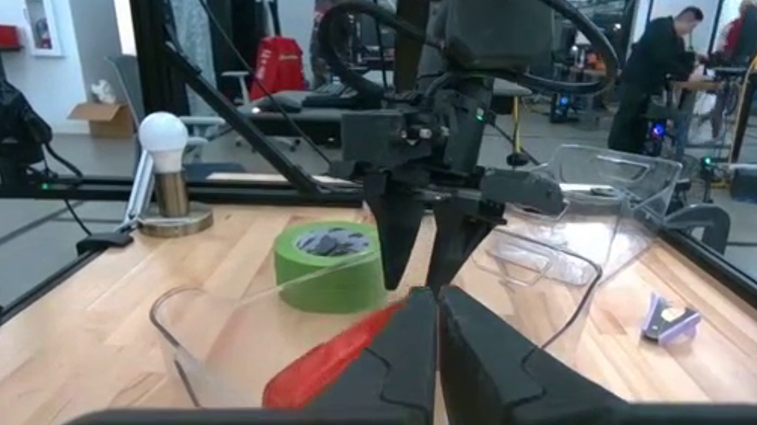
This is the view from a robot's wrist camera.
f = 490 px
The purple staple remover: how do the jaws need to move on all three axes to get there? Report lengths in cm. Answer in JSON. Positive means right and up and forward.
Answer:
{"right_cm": 23, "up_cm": -19, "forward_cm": 28}
